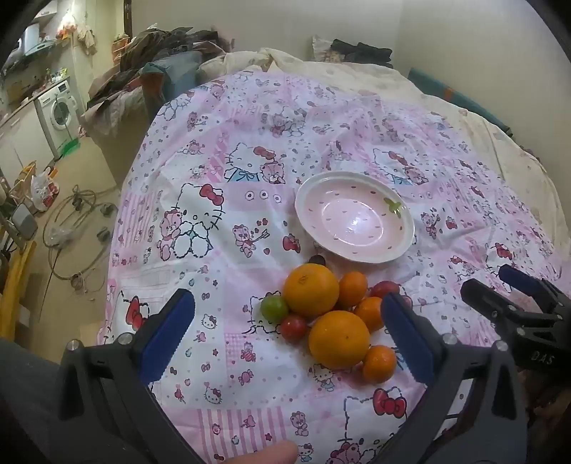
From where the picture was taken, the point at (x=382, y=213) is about 36.5 cm away.
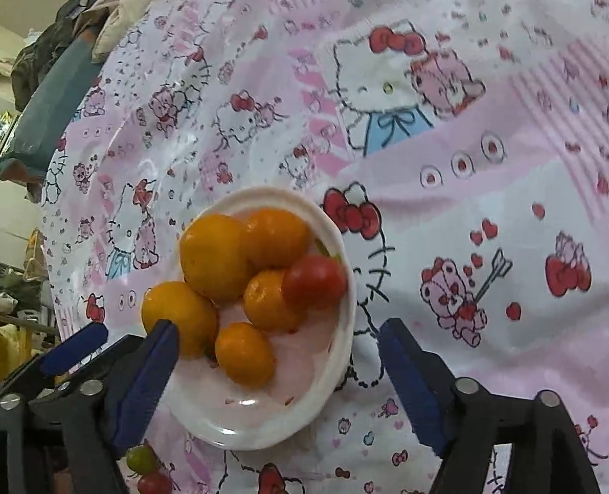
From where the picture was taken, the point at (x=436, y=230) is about 16.7 cm away.
